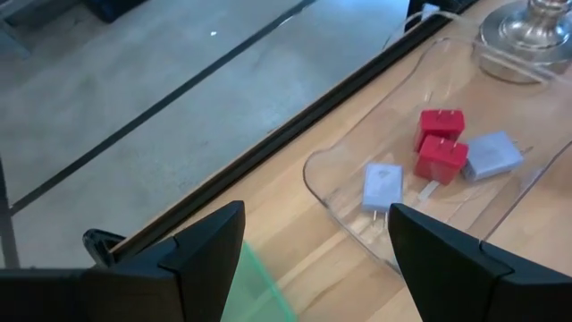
- the red block at column 441, row 160 forward offset from the jaw tips along the tool axis: 20.6 cm.
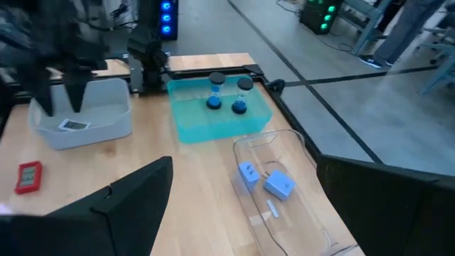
- the block at column 279, row 184 forward offset from the jaw tips along the tool axis: 33.6 cm.
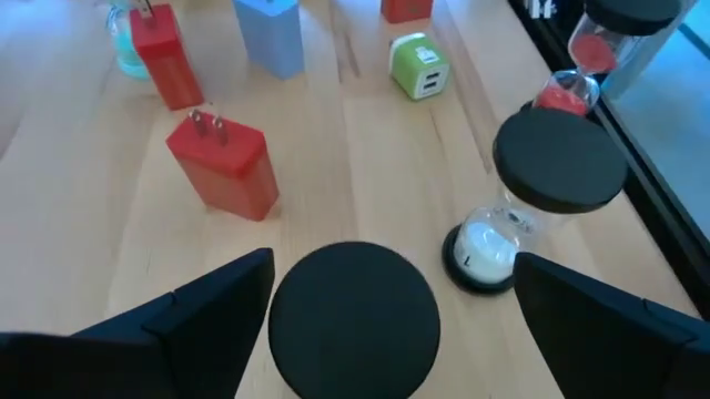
- the lilac block at column 270, row 22 forward offset from the jaw tips along the tool axis: 18.9 cm.
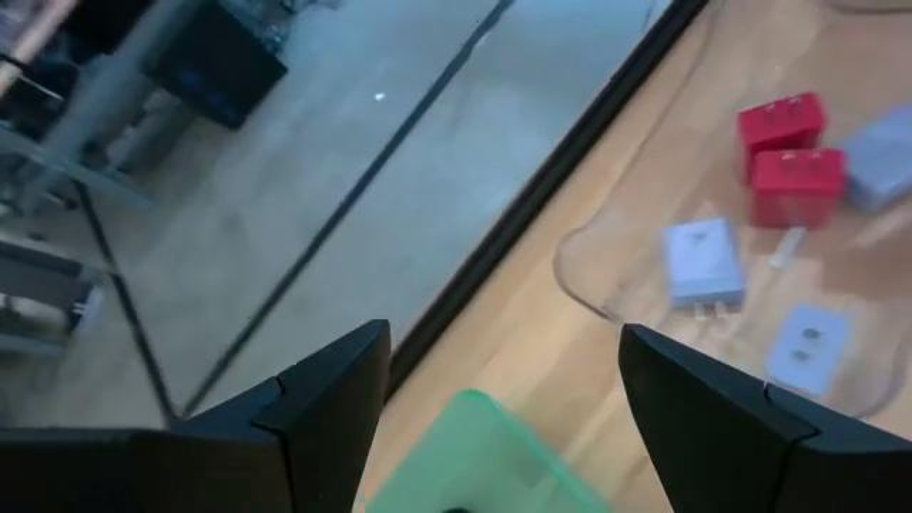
- the red block at column 795, row 177 forward offset from the jaw tips along the tool axis: 18.8 cm.
